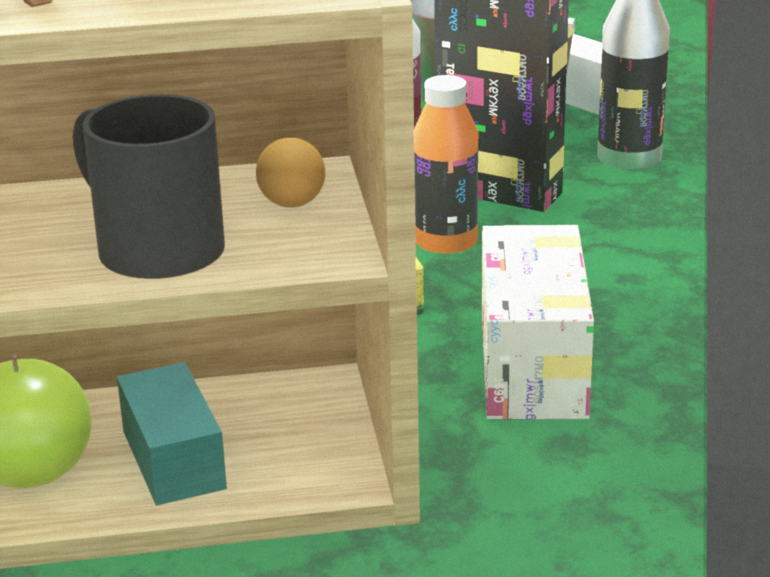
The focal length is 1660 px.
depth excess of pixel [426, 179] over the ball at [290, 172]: 30 centimetres
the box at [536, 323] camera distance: 102 centimetres
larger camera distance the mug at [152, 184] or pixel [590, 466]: Pixel [590, 466]
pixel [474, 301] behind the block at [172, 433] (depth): 24 centimetres
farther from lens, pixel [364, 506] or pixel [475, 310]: Pixel [475, 310]
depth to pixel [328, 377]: 107 centimetres
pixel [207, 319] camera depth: 105 centimetres
